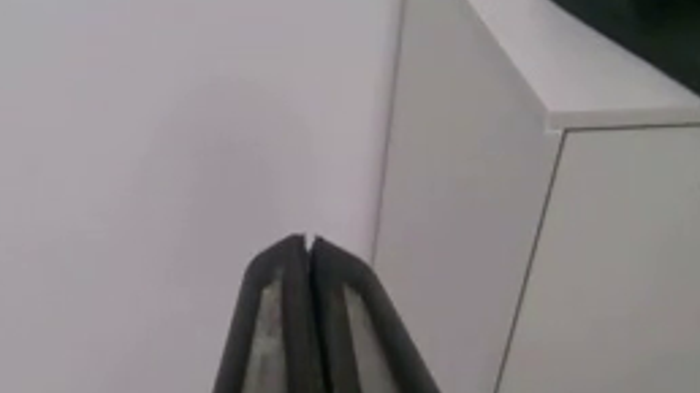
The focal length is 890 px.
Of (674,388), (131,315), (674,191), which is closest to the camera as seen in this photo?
(674,191)

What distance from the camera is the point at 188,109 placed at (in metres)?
0.655

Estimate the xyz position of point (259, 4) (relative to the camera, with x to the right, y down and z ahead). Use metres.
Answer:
(-0.064, -0.130, 0.624)

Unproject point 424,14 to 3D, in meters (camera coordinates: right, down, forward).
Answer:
(0.044, -0.112, 0.585)

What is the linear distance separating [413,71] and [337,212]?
160 mm

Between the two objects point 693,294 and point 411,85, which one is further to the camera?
point 411,85

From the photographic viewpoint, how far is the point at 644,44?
440mm

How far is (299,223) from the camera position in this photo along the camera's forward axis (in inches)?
28.66

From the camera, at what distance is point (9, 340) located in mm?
741

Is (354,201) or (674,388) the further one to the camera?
(354,201)

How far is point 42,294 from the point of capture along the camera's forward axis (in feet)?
2.359

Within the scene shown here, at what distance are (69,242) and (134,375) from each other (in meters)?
0.161

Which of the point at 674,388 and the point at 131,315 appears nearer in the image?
the point at 674,388

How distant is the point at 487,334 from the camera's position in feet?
1.592

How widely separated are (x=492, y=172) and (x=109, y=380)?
0.470 metres

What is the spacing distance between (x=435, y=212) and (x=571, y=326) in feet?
0.470

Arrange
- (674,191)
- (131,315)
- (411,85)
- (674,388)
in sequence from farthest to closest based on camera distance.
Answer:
(131,315) > (411,85) > (674,388) > (674,191)

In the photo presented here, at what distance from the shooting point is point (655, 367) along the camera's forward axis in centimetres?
49.3

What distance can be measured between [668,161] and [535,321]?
0.097m

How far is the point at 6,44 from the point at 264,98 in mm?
185

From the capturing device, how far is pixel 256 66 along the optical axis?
2.122 ft

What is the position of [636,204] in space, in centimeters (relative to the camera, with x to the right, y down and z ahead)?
(12.7, 0.5, 42.1)

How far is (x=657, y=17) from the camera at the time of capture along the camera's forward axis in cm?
44.9
